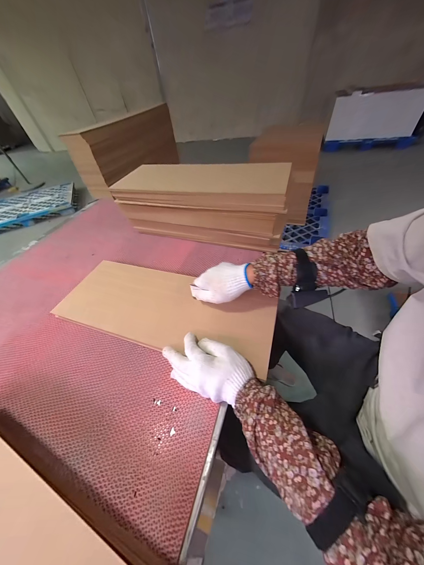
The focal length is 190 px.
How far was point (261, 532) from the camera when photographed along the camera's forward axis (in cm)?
69.7

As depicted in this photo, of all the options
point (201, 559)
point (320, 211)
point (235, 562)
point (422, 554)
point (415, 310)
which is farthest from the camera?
point (320, 211)

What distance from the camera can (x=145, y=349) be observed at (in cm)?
42.5

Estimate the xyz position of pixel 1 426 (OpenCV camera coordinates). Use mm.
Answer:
(-369, 251, 338)

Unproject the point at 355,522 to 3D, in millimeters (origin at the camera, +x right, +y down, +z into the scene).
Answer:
(150, 251, 202)

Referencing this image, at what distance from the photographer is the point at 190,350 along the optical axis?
346 mm

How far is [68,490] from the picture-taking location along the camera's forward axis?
0.287 m

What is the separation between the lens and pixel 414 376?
0.926 feet

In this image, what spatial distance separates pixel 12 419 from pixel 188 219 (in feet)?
1.916

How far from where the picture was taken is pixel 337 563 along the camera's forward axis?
194 mm

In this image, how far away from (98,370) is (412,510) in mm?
553

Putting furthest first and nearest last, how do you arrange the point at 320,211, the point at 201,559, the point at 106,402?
the point at 320,211 > the point at 201,559 > the point at 106,402

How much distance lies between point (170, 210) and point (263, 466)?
605 millimetres

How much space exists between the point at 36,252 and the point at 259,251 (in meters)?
0.773

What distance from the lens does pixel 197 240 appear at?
656mm

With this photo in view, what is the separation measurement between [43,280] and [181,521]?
2.209ft

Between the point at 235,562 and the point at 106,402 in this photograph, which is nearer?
the point at 106,402

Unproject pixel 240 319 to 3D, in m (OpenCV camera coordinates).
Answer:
(0.061, 0.080, 0.417)

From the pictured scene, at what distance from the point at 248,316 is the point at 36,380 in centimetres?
47.5

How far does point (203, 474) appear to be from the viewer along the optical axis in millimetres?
287

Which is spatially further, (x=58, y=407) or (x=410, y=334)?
(x=58, y=407)

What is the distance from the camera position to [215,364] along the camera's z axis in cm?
32.2
